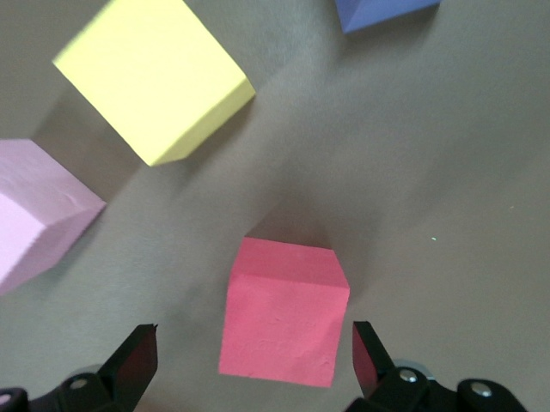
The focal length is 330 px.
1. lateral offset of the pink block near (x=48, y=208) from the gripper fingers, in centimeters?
The left/right gap between the gripper fingers and the pink block near (x=48, y=208) measures 11.2 centimeters to the left.
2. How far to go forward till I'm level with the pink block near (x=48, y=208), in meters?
Depth-wise, along the approach, the pink block near (x=48, y=208) lies in front of the fingers by 0.021 meters.
